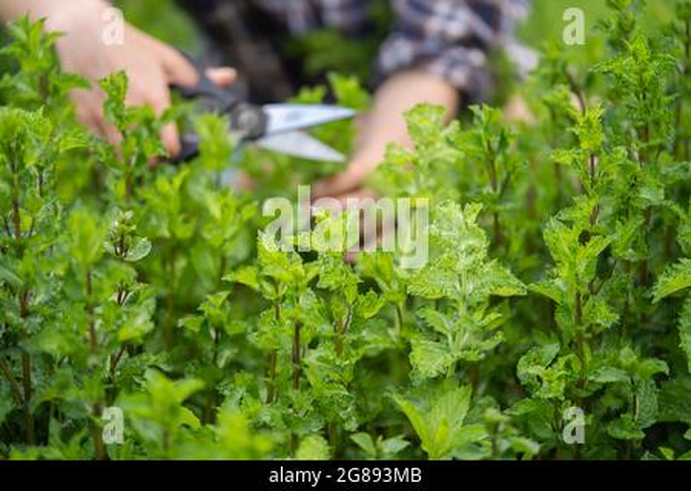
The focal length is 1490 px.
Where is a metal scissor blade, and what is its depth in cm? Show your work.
Position in the image: (301, 117)
Opposite edges: (269, 118), (355, 112)
Size in pixels = √((355 − 269)² + (118 − 112)²) = 86 px
True size ≈ 8.1 cm
Depth = focal length × true size ÷ size in pixels = 1490 × 8.1 ÷ 86 = 140.3 cm
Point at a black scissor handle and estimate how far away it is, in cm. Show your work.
Position in the image: (220, 105)
Opposite edges: (172, 88), (266, 126)
Size in pixels = √((266 − 172)² + (126 − 88)²) = 101 px
True size ≈ 9.4 cm
Depth = focal length × true size ÷ size in pixels = 1490 × 9.4 ÷ 101 = 138.7 cm
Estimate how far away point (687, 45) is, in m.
1.182
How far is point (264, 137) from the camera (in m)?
1.391
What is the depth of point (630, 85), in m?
1.082
